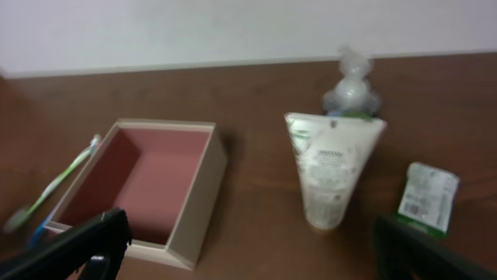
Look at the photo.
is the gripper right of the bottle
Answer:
No
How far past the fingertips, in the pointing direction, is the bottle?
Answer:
26.1 centimeters
